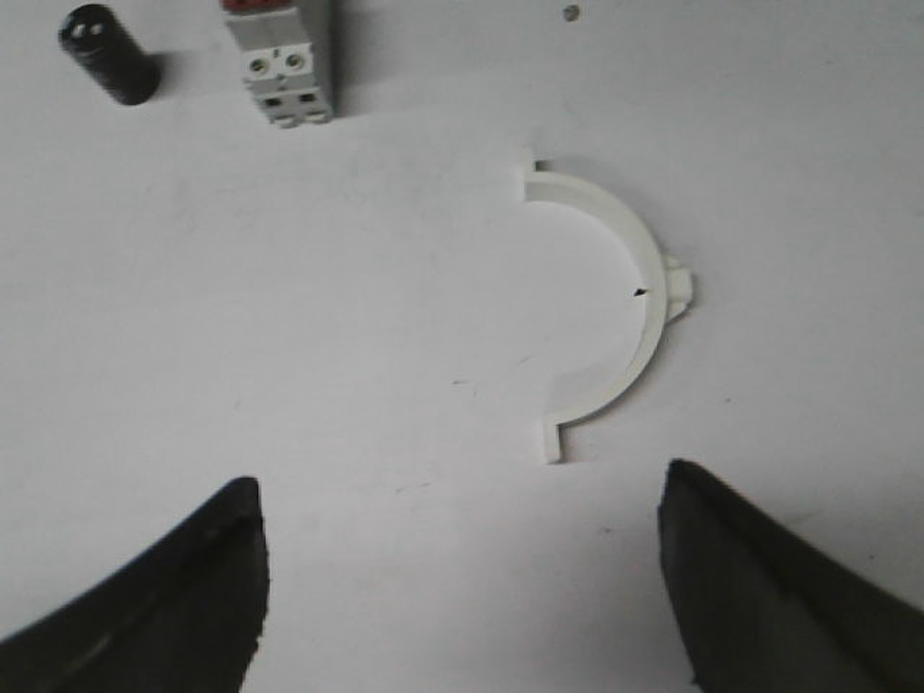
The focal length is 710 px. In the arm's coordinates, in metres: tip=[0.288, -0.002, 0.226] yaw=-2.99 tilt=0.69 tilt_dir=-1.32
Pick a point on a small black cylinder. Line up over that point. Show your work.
Small black cylinder: at (97, 42)
Spot straight below the gripper: (511, 552)
Error right in the image ≈ -0.193 m
Error up in the image ≈ 0.242 m
Image right, in the arm's axes = (cos(yaw), sin(yaw)) = (cos(-2.99), sin(-2.99)) = (-0.989, -0.151)
Image up, in the arm's axes = (-sin(yaw), cos(yaw)) = (0.151, -0.989)
Move = error right × image right + error up × image up = -0.193 × (-0.989, -0.151) + 0.242 × (0.151, -0.989) = (0.227, -0.210) m
Target = tip + move = (0.288, -0.002) + (0.227, -0.210) = (0.515, -0.212) m
Length of the move = √(0.227² + (-0.210)²) = 0.309 m
Lined up to begin with (within 0.02 m)? 0.309 ≥ 0.02, so no
